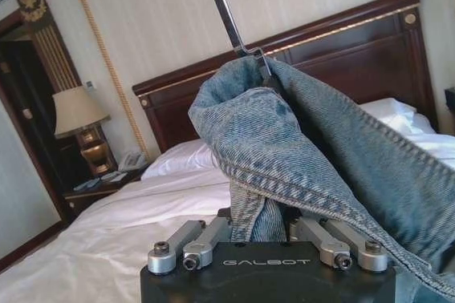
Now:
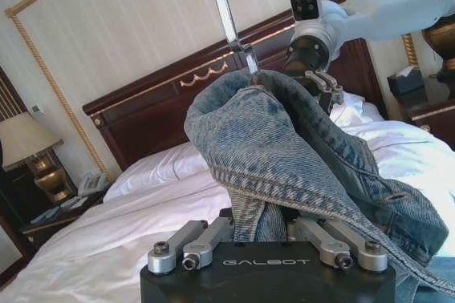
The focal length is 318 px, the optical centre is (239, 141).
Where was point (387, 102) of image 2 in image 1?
[440, 115]
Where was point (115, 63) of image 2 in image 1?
[168, 48]
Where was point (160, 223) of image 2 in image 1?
[195, 205]
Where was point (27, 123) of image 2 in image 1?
[80, 97]
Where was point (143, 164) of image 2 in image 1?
[182, 148]
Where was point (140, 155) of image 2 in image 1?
[180, 140]
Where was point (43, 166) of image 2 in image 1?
[90, 138]
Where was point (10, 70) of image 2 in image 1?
[71, 45]
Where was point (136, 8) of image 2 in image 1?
out of view
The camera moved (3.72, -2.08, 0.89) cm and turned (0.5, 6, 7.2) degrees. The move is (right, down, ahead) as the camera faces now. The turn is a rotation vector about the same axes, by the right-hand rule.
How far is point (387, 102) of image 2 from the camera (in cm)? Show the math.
Same point in image 1: (440, 115)
Lens distortion: small
With the camera's turn undone = (440, 115) rotated by (-0.5, -6, -7.2) degrees = (392, 98)
Shift in x = 392 - 387 = 5 px, too small to triangulate
Depth by eye ≈ 182.0 cm
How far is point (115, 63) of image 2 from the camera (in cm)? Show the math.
Same point in image 1: (168, 48)
Lens distortion: small
With the camera's turn undone = (168, 48) rotated by (-0.5, -6, -7.2) degrees = (121, 60)
Shift in x = 121 - 115 = 6 px, too small to triangulate
Depth by eye ≈ 216.9 cm
